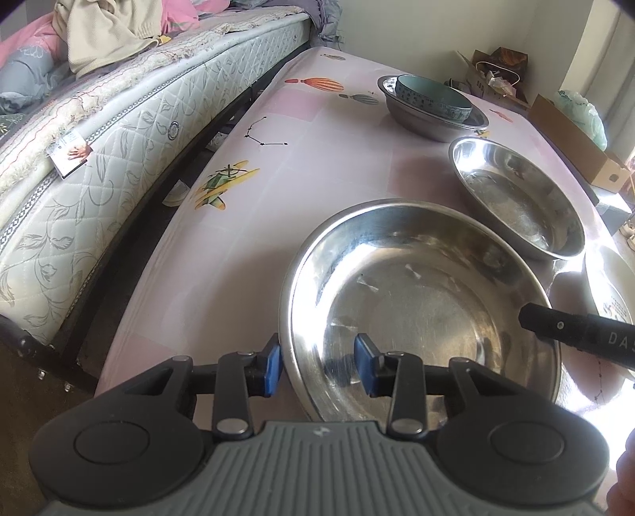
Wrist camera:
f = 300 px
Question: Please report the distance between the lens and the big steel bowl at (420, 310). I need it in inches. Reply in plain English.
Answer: Its depth is about 7.4 inches.

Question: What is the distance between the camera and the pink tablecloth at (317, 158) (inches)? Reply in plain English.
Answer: The camera is 11.4 inches from the pink tablecloth at (317, 158).

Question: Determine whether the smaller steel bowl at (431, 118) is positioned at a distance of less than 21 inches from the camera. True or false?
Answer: True.

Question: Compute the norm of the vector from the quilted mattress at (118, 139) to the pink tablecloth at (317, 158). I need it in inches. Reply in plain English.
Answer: Roughly 14.8 inches.

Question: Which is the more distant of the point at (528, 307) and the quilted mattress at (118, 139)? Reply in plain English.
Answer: That would be the quilted mattress at (118, 139).

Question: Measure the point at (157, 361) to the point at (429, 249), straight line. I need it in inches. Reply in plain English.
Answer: Approximately 8.0 inches.

